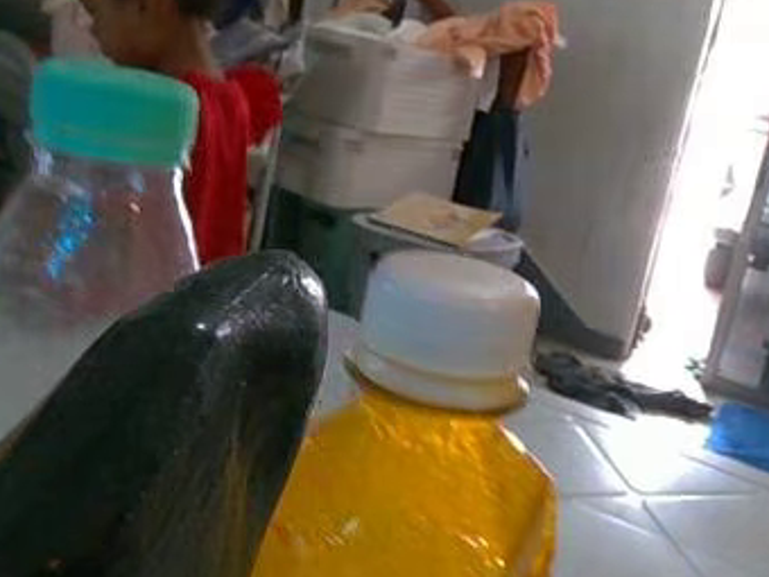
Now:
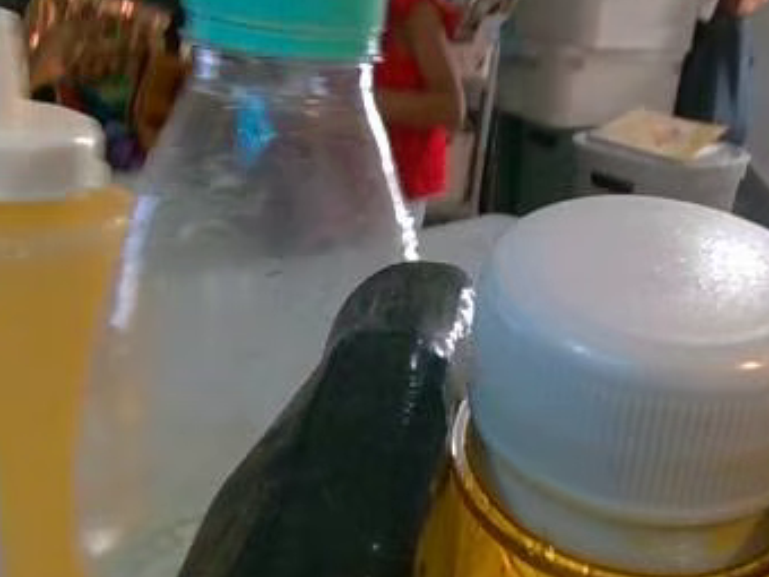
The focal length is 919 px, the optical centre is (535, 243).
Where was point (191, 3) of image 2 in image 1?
[32, 114]
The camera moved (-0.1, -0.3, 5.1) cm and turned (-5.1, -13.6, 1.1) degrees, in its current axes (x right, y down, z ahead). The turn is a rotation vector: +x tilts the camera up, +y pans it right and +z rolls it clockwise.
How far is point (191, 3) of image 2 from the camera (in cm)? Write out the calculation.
In image 1: (32, 114)
Lens distortion: small
With the camera's turn undone = (32, 114) rotated by (5.1, 13.6, -1.1) degrees = (279, 52)
Shift in x = 279 - 191 = 88 px
Pixels from centre = 279 - 535 = -256 px
Depth = (focal length * move right - pixels from centre * move ahead) / shift = (919 * (-0.1) - (-256) * 5.1) / 88 = (-91.9 - (-1305.6)) / 88 = 1213.7 / 88 = 13.8 cm
